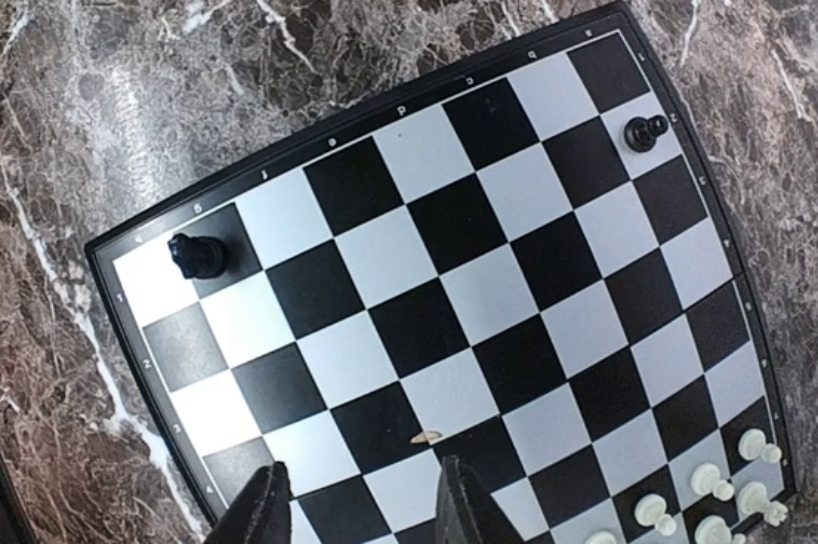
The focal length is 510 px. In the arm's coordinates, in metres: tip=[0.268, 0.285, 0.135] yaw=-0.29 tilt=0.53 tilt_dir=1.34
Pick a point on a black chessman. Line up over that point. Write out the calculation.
Black chessman: pixel (200, 256)
Going straight down, the gripper lands at: (373, 382)
Error right in the image: about -0.066 m
Error up in the image: about 0.050 m
Image right, in the arm's axes = (cos(yaw), sin(yaw)) = (cos(-0.29), sin(-0.29)) = (0.958, -0.286)
Image up, in the arm's axes = (-sin(yaw), cos(yaw)) = (0.286, 0.958)
Move = error right * image right + error up * image up = -0.066 * (0.958, -0.286) + 0.050 * (0.286, 0.958) = (-0.049, 0.067) m
Goal = tip + move = (0.268, 0.285) + (-0.049, 0.067) = (0.219, 0.352) m
Distance to move = sqrt((-0.049)^2 + 0.067^2) = 0.083 m
Lined up before moving (within 0.02 m)? 0.083 >= 0.02, so no
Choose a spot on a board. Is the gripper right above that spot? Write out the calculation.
Board: pixel (462, 266)
Going straight down, the gripper lands at: (373, 382)
Error right in the image: about 0.036 m
Error up in the image: about 0.047 m
Image right, in the arm's axes = (cos(yaw), sin(yaw)) = (cos(-0.29), sin(-0.29)) = (0.958, -0.286)
Image up, in the arm's axes = (-sin(yaw), cos(yaw)) = (0.286, 0.958)
Move = error right * image right + error up * image up = 0.036 * (0.958, -0.286) + 0.047 * (0.286, 0.958) = (0.048, 0.035) m
Goal = tip + move = (0.268, 0.285) + (0.048, 0.035) = (0.316, 0.320) m
Distance to move = sqrt(0.048^2 + 0.035^2) = 0.059 m
Lined up (within 0.02 m)? 0.059 >= 0.02, so no
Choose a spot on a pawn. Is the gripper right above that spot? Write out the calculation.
Pawn: pixel (706, 481)
Going straight down, the gripper lands at: (373, 382)
Error right in the image: about 0.158 m
Error up in the image: about -0.058 m
Image right, in the arm's axes = (cos(yaw), sin(yaw)) = (cos(-0.29), sin(-0.29)) = (0.958, -0.286)
Image up, in the arm's axes = (-sin(yaw), cos(yaw)) = (0.286, 0.958)
Move = error right * image right + error up * image up = 0.158 * (0.958, -0.286) + (-0.058) * (0.286, 0.958) = (0.135, -0.101) m
Goal = tip + move = (0.268, 0.285) + (0.135, -0.101) = (0.403, 0.184) m
Distance to move = sqrt(0.135^2 + (-0.101)^2) = 0.169 m
Lined up (within 0.02 m)? 0.169 >= 0.02, so no
